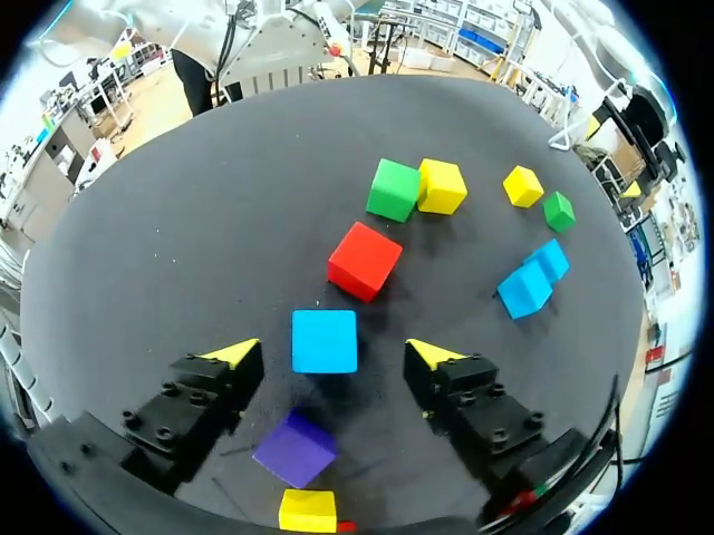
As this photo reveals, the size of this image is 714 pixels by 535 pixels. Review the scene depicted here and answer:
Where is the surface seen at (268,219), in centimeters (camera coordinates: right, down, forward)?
(-5.3, -2.9, 16.2)

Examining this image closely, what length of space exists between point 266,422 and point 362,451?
0.059 meters

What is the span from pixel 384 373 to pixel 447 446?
0.073 metres

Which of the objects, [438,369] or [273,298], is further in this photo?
[273,298]

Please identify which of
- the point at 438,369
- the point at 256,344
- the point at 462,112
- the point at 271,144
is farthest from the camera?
the point at 462,112

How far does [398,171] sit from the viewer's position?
5.86 inches

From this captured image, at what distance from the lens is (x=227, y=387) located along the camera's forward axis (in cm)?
6.6

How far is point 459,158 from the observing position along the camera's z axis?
0.206 m

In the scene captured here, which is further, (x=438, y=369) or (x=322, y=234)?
(x=322, y=234)

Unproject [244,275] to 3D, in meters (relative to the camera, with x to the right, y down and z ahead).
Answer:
(-0.063, 0.011, 0.144)

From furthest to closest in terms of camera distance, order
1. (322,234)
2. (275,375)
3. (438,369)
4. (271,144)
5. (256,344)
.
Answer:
1. (271,144)
2. (322,234)
3. (275,375)
4. (256,344)
5. (438,369)

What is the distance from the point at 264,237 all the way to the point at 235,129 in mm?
145

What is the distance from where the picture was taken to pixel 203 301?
0.135m

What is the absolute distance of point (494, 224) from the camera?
176mm

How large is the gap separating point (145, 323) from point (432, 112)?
0.370 metres

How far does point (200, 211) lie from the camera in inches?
6.36

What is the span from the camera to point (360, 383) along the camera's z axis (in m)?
0.123

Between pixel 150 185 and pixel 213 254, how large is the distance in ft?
0.420

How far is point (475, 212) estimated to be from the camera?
0.179 meters

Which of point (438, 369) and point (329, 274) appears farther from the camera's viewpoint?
point (329, 274)

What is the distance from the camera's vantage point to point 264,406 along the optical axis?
0.370 ft

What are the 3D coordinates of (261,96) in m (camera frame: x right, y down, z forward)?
(-0.102, -0.208, 0.235)

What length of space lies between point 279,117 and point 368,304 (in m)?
0.211
